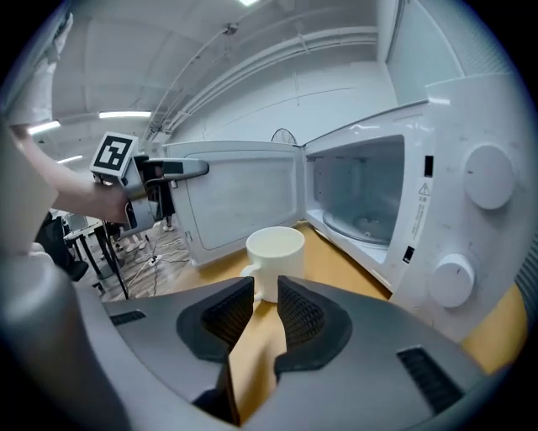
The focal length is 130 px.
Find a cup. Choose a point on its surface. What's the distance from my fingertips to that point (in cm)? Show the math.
Where the fingertips would meet: pixel (258, 271), depth ≈ 10.7 cm
Cup: pixel (275, 253), depth ≈ 14.4 cm
Ahead = object depth - fingertip depth = 14.4 - 10.7 = 3.7 cm
Right of the fingertips ≈ 1.7 cm
Down from the fingertips ≈ -0.3 cm
Distance = sqrt(ahead^2 + right^2 + down^2) = sqrt(3.7^2 + 1.7^2 + (-0.3)^2) = 4.1 cm
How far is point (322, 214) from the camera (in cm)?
36.9
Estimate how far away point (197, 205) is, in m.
0.223
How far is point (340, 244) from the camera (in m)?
0.243
